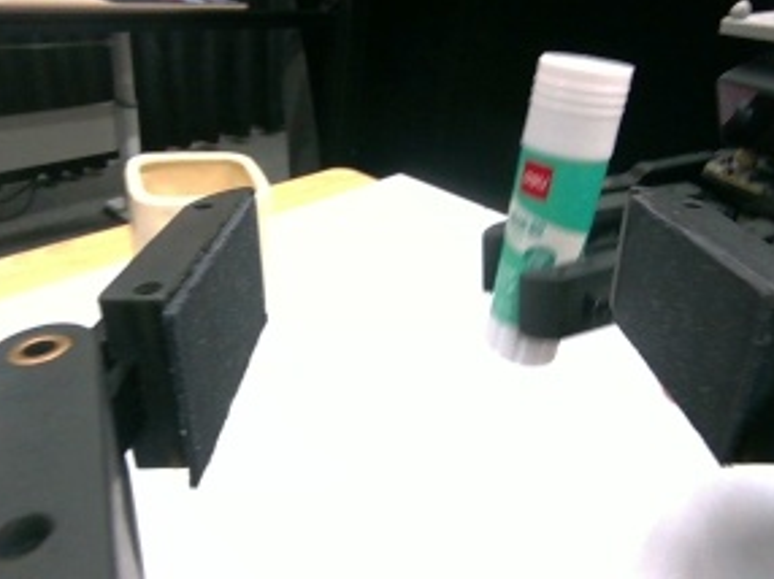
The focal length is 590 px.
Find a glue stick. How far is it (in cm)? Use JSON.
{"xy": [580, 85], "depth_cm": 15.7}
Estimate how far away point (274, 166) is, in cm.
258.5
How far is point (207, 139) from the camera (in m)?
2.551
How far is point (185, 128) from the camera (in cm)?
245.8
